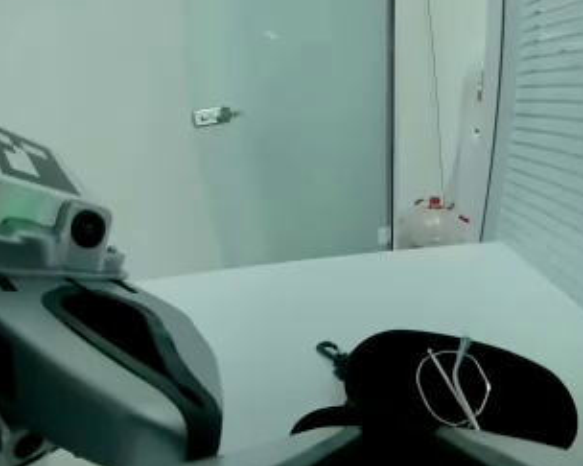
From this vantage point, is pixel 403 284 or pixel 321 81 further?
pixel 321 81

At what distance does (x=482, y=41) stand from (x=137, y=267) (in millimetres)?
2068

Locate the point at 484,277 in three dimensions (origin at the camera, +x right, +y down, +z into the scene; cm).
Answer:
(23.3, 4.8, 29.8)

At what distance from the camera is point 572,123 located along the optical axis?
0.746 ft

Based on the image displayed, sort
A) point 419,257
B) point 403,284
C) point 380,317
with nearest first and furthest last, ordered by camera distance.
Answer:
point 380,317
point 403,284
point 419,257

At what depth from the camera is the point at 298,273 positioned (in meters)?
0.397

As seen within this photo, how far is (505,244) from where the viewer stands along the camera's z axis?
36.3 cm

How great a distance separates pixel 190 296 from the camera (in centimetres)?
40.3

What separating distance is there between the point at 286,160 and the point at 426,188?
0.709 m

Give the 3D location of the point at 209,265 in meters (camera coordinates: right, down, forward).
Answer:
(-0.408, 0.153, 1.498)

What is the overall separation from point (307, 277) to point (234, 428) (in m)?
0.218

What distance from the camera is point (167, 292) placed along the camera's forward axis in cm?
43.1

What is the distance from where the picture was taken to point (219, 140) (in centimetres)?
129.8

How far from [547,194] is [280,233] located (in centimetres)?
117.3

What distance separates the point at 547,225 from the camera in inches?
10.97

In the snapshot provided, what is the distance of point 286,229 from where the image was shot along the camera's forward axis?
1.380 meters

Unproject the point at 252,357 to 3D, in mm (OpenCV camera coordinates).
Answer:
(-42, 115, 266)

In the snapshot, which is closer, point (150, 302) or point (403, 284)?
point (150, 302)

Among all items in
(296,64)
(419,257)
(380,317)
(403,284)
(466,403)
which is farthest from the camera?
(296,64)

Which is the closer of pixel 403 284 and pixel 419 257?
pixel 403 284

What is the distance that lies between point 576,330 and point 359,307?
9.18 inches

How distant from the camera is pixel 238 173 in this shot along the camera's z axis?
1.330 meters

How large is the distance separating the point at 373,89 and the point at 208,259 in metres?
1.074
